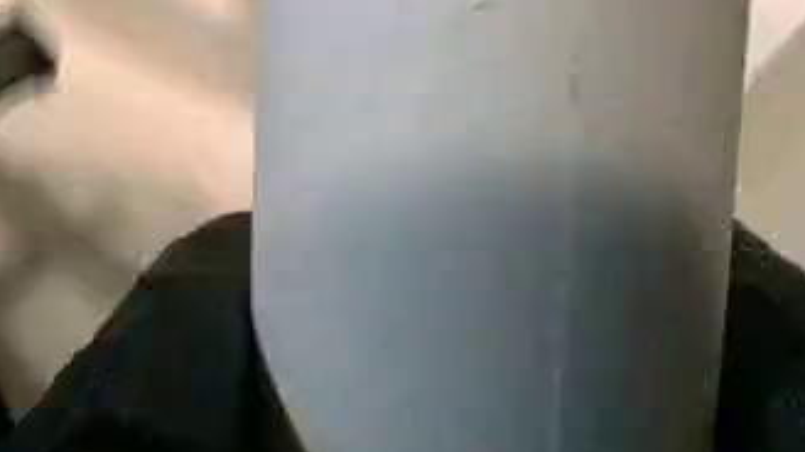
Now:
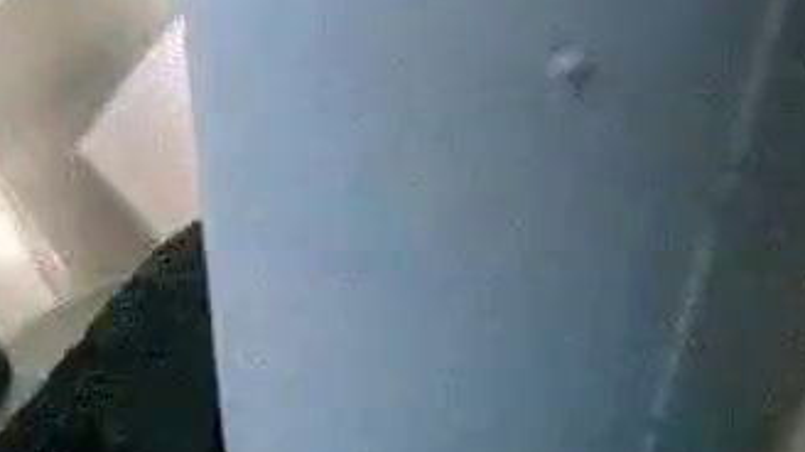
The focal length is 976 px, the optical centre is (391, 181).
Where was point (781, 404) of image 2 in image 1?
on the gripper
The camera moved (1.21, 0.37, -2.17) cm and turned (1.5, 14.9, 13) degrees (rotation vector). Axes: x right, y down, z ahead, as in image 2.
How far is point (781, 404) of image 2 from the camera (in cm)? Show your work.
Match in image 1: it moves with the camera, so can't triangulate
Depth ≈ 6.1 cm
